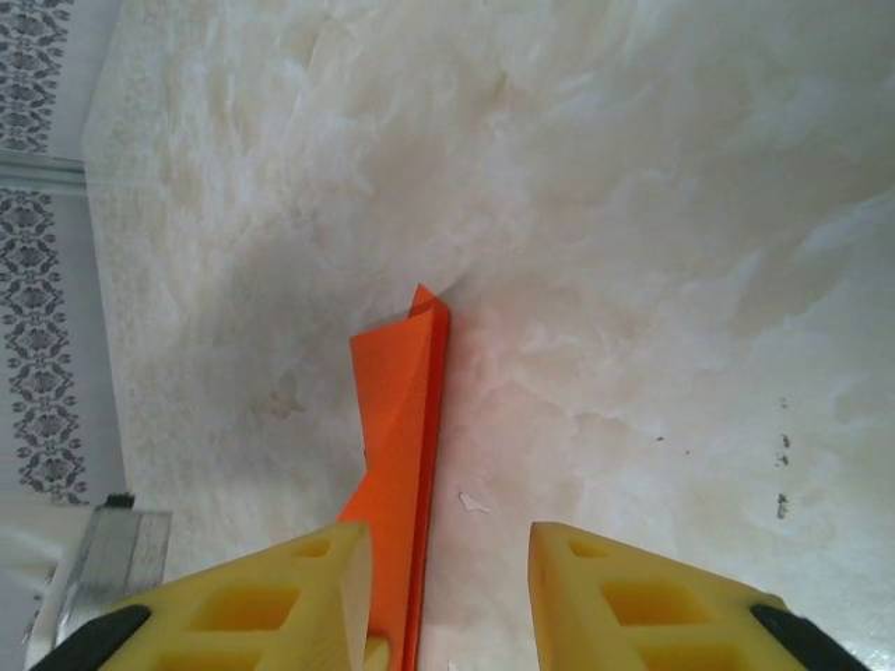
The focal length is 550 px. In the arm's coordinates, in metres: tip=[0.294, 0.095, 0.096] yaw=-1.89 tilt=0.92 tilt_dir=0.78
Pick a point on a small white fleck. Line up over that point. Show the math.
Small white fleck: at (470, 503)
Going straight down, the gripper lands at: (690, 452)
Error right in the image: about -0.087 m
Error up in the image: about -0.039 m
Image right, in the arm's axes = (cos(yaw), sin(yaw)) = (cos(-1.89), sin(-1.89)) = (-0.314, -0.949)
Image up, in the arm's axes = (-sin(yaw), cos(yaw)) = (0.949, -0.314)
Move = error right * image right + error up * image up = -0.087 * (-0.314, -0.949) + (-0.039) * (0.949, -0.314) = (-0.010, 0.095) m
New position = tip + move = (0.294, 0.095) + (-0.010, 0.095) = (0.284, 0.190) m
Length of the move = sqrt((-0.010)^2 + 0.095^2) = 0.096 m
Lined up before moving (within 0.02 m)? 0.096 >= 0.02, so no
